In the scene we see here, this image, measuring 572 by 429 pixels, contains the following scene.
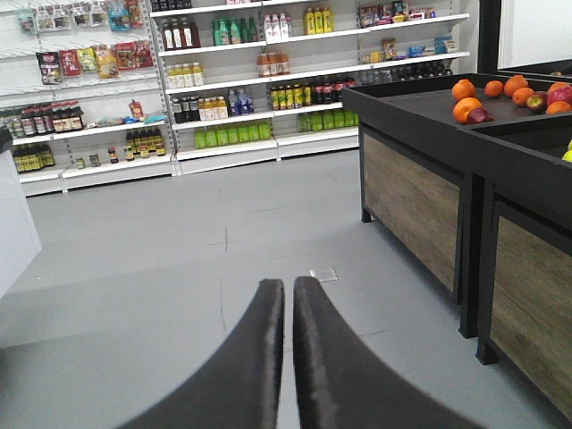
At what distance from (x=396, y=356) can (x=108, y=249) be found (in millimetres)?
1792

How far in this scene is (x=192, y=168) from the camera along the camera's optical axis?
3.950 m

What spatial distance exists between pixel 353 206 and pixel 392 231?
71.3 centimetres

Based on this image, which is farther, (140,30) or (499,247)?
(140,30)

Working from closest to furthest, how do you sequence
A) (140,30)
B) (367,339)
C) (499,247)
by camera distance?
(499,247) → (367,339) → (140,30)

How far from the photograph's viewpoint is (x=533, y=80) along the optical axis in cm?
194.2

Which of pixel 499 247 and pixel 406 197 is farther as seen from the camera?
pixel 406 197

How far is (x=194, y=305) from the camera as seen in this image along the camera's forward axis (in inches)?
76.20

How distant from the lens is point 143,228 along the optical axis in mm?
2846

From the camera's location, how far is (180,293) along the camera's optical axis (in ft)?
6.687

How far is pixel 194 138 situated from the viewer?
4.158 metres

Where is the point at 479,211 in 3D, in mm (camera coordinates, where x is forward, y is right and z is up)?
(1350, 592, -32)

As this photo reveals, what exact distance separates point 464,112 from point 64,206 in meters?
3.019

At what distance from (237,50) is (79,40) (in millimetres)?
1342

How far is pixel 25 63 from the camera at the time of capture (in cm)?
383.9

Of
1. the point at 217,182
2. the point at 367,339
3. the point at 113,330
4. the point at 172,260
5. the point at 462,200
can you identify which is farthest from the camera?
the point at 217,182

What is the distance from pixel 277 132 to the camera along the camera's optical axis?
4288mm

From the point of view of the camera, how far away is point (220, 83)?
3902 millimetres

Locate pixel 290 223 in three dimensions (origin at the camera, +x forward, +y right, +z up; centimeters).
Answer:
(266.4, 3.6, -14.0)

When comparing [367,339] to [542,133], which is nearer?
[542,133]

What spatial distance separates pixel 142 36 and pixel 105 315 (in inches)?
110.45

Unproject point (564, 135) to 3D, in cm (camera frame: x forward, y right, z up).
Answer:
(123.0, 77.3, 18.0)

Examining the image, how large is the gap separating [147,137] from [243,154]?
0.880 m
